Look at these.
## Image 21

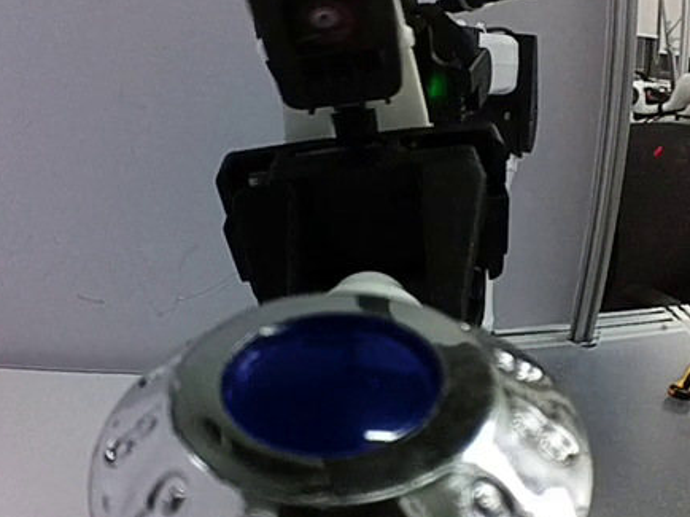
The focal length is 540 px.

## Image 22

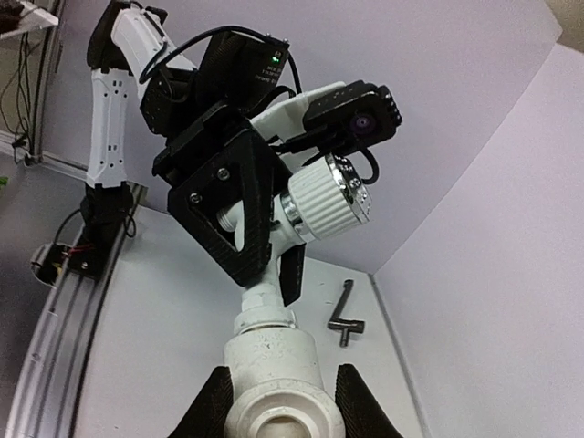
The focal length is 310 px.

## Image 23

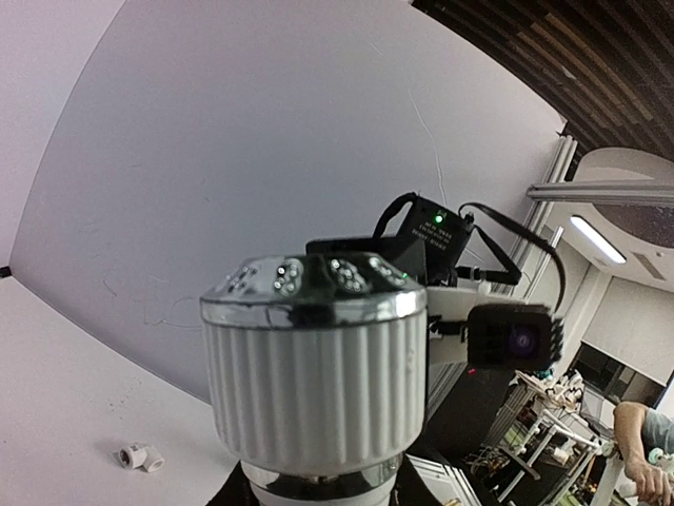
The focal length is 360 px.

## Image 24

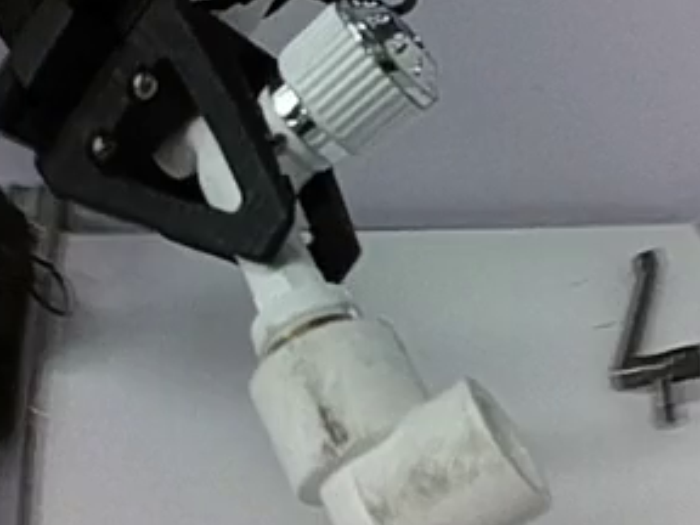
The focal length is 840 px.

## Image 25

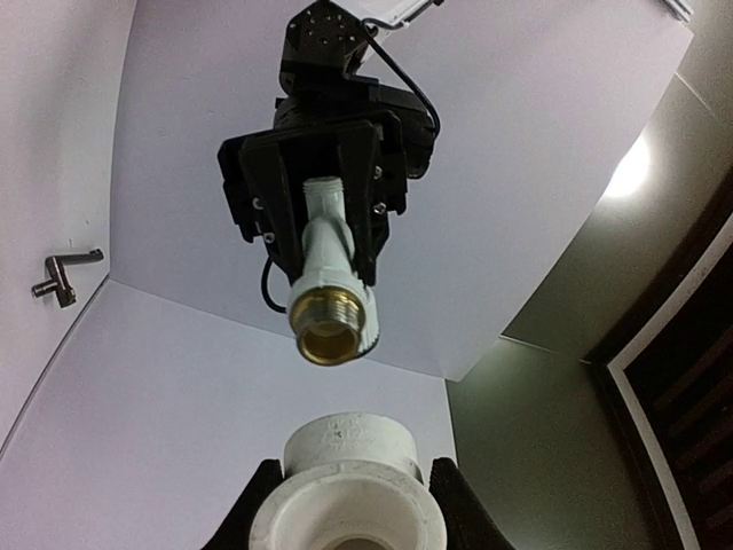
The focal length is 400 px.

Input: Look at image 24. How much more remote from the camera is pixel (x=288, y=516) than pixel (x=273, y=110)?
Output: 0.379 metres
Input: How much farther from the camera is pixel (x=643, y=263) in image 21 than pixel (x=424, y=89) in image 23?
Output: 0.629 metres
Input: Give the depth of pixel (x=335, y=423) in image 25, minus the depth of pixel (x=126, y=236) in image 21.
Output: -0.616 metres
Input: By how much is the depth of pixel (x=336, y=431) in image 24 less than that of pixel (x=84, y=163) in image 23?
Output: 0.469 metres
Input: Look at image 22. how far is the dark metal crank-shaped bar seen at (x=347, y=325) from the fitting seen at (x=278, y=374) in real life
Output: 0.646 metres
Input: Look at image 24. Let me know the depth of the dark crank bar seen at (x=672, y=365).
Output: 0.678 metres
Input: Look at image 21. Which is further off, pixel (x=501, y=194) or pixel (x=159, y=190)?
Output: Pixel (x=159, y=190)
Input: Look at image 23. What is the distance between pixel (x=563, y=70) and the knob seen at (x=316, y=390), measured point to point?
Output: 2.597 metres
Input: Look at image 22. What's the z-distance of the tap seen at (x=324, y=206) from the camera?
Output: 0.134 metres
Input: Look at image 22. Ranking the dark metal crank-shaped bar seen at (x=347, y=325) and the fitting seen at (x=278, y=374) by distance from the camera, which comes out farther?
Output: The dark metal crank-shaped bar
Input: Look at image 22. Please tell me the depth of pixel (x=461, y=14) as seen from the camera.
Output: 0.513 metres
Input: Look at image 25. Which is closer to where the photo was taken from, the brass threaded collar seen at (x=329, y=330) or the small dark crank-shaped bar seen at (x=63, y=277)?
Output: The brass threaded collar
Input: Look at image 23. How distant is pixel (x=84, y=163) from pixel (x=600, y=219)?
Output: 4.079 metres
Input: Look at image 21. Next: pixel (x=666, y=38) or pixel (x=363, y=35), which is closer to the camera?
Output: Pixel (x=363, y=35)
